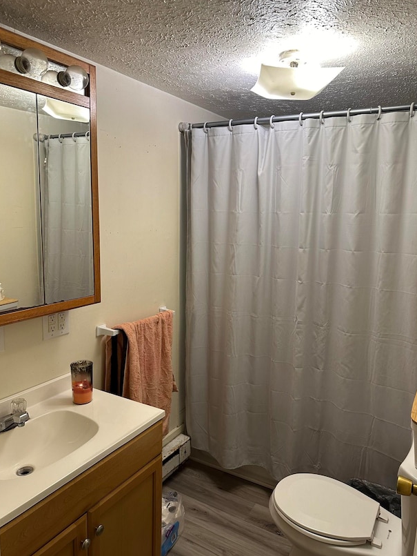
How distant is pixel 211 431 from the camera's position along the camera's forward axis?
2580mm

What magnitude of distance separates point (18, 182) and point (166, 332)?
1072 millimetres

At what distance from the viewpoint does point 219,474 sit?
2598 mm

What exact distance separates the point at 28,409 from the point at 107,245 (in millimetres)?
792

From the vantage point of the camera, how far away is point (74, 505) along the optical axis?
1.29 m

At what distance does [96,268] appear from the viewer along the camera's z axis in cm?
178

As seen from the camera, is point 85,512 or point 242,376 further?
point 242,376

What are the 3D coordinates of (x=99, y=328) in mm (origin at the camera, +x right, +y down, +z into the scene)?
(-512, 238, 1971)

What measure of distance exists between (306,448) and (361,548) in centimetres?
79

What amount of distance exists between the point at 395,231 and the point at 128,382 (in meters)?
1.45

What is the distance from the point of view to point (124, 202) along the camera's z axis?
2.07m

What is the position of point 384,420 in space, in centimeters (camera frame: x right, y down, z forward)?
(88, 71, 207)

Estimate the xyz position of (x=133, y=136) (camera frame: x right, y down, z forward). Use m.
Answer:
(-0.37, -0.70, 2.09)

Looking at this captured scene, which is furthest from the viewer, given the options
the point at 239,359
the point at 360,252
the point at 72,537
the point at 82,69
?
the point at 239,359

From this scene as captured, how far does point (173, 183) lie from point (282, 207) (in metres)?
0.65

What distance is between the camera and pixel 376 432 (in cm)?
210

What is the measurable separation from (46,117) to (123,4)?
0.50 m

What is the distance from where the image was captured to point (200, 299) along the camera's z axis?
2.51 metres

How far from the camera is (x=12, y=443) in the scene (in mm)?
1493

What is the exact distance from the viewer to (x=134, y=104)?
207cm

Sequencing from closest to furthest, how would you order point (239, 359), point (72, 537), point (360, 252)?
point (72, 537) → point (360, 252) → point (239, 359)

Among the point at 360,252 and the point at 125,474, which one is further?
the point at 360,252

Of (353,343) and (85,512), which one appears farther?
(353,343)
